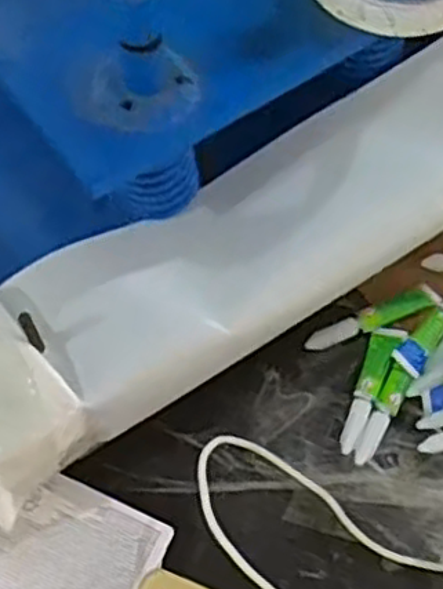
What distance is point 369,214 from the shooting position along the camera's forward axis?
459 mm

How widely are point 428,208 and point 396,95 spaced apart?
0.061m

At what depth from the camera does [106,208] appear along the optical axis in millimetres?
456

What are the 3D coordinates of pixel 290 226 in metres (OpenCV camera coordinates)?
(0.035, -0.034, 0.446)

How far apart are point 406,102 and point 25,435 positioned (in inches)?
10.30

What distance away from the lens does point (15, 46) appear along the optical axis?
1.371 ft

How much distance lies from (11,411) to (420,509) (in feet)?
0.732

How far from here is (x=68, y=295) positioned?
0.416 m

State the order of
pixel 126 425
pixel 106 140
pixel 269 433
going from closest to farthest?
pixel 106 140 < pixel 126 425 < pixel 269 433

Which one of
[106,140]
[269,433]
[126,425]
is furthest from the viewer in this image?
[269,433]

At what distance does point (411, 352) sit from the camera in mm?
490

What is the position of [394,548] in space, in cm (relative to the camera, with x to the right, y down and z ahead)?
(9.3, 13.6, 44.7)

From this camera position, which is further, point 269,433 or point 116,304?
point 269,433

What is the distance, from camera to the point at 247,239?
442mm

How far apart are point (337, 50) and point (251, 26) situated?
0.044 metres

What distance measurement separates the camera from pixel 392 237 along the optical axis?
1.523ft

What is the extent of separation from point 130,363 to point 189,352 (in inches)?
1.21

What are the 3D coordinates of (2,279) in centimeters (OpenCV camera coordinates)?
(-10.6, -0.7, 41.7)

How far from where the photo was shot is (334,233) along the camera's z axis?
1.486 ft

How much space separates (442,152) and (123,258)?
0.180 meters

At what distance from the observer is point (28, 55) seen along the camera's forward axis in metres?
0.414

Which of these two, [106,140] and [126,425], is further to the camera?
[126,425]

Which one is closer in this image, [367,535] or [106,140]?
[106,140]
